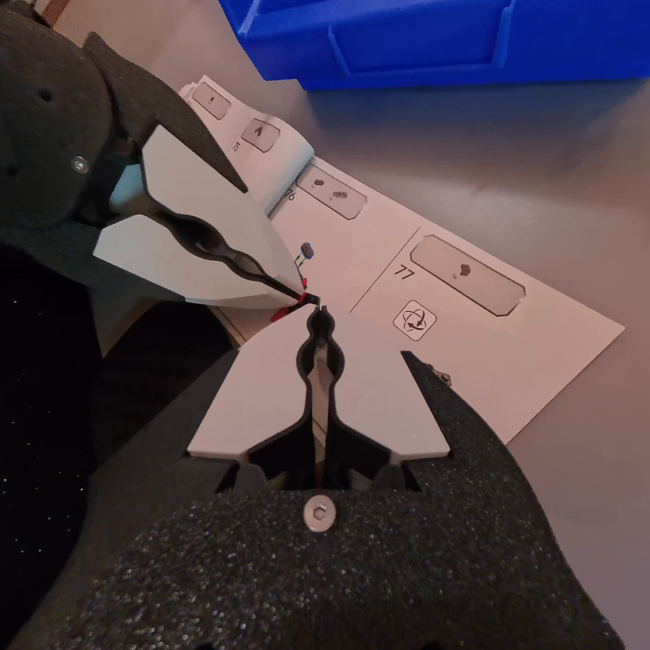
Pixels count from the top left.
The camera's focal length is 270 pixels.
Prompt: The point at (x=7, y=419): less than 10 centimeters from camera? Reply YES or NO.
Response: NO

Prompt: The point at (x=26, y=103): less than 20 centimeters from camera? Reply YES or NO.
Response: YES

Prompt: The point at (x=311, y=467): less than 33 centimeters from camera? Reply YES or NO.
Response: YES

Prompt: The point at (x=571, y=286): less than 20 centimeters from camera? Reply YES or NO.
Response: YES

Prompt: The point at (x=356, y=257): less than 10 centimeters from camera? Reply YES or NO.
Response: NO

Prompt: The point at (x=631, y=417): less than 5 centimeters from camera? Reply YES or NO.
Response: NO

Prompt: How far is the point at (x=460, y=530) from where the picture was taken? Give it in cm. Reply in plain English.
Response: Looks like 4.7 centimeters.

